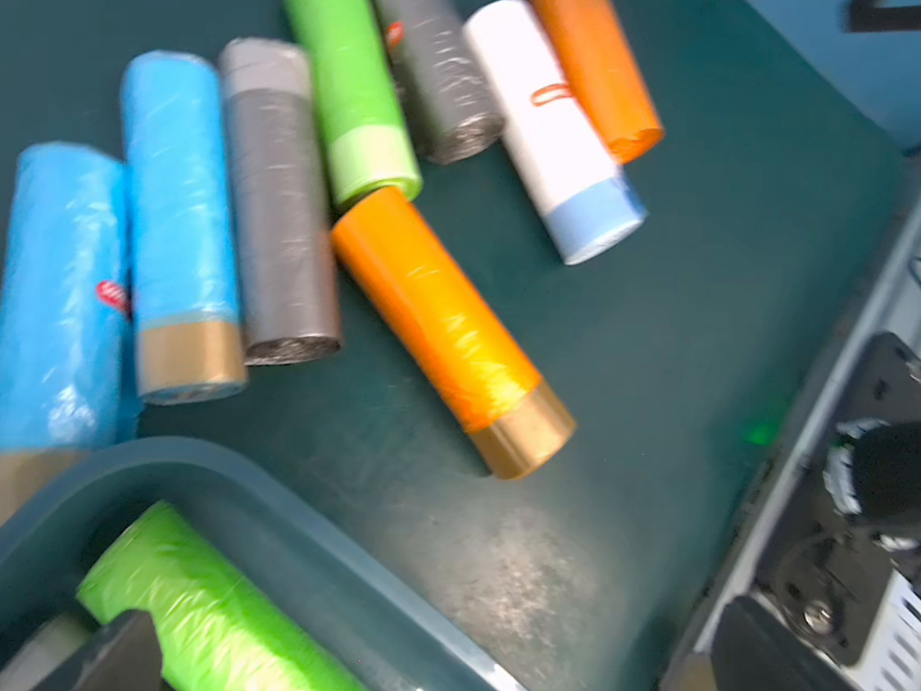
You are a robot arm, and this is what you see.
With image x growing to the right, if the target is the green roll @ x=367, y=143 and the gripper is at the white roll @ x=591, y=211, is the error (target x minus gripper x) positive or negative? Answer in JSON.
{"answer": "negative"}
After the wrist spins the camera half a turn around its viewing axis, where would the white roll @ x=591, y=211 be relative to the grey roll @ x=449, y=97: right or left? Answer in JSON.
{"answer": "left"}
